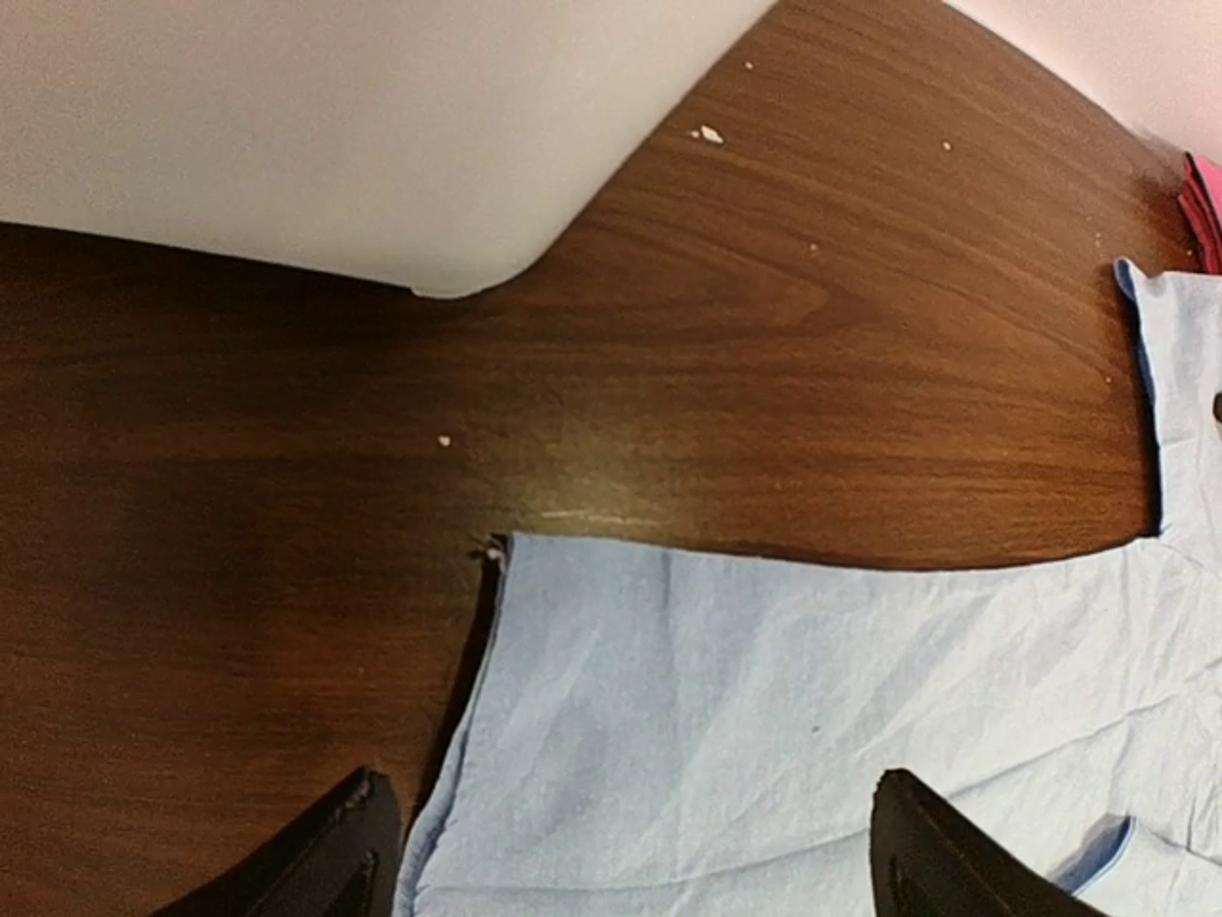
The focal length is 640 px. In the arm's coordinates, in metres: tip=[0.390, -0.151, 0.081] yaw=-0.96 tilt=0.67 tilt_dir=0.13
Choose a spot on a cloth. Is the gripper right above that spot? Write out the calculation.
Cloth: pixel (684, 721)
Where the gripper would land: (542, 724)
Gap right in the image ≈ 0.041 m
Gap up in the image ≈ -0.003 m
Image right, in the arm's axes = (cos(yaw), sin(yaw)) = (cos(-0.96), sin(-0.96)) = (0.574, -0.819)
Image up, in the arm's axes = (-sin(yaw), cos(yaw)) = (0.819, 0.574)
Move = gap right * image right + gap up * image up = 0.041 * (0.574, -0.819) + (-0.003) * (0.819, 0.574) = (0.021, -0.035) m
Goal = tip + move = (0.390, -0.151) + (0.021, -0.035) = (0.411, -0.186) m
Distance to move = sqrt(0.021^2 + (-0.035)^2) = 0.041 m
Lined up (within 0.02 m)? 0.041 >= 0.02, so no
